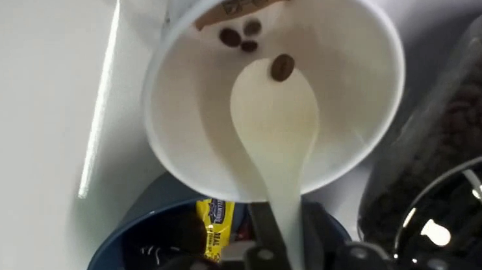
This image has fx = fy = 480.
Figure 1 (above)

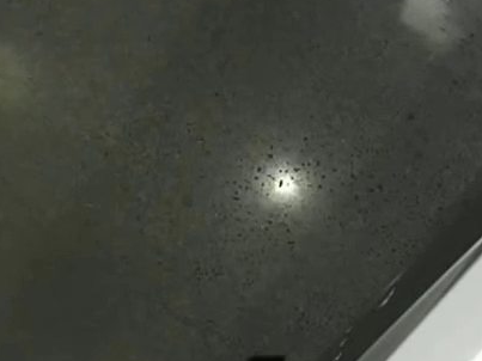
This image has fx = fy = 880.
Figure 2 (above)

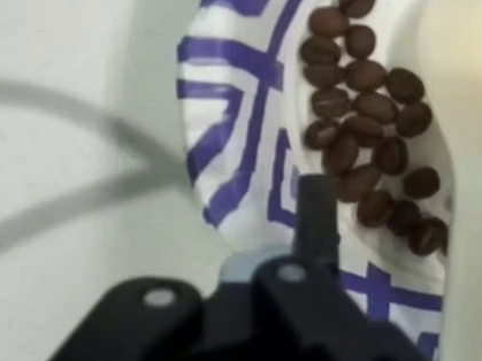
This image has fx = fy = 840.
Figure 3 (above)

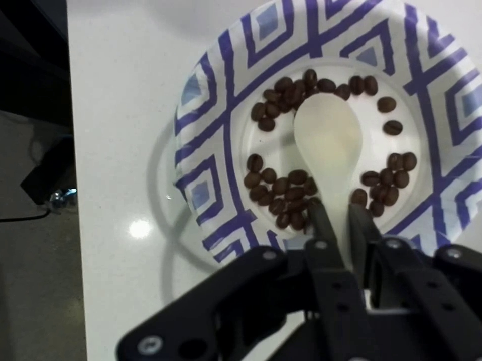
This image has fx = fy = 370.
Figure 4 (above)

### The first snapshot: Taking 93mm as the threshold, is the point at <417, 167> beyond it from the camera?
yes

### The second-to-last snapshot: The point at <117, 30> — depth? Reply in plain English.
That's 211mm.

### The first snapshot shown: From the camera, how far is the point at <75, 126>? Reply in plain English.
About 298mm from the camera.

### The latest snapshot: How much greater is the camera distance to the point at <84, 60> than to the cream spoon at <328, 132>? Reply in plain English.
Depth difference is 51mm.

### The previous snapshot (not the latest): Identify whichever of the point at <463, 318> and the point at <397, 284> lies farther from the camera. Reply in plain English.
My answer is the point at <397, 284>.

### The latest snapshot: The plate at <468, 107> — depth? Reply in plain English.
Close to 155mm.

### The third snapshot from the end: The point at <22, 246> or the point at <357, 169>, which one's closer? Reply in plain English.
The point at <357, 169> is in front.

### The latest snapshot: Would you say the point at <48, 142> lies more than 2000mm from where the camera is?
no

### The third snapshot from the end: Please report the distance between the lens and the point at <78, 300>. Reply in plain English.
The depth is 1558mm.

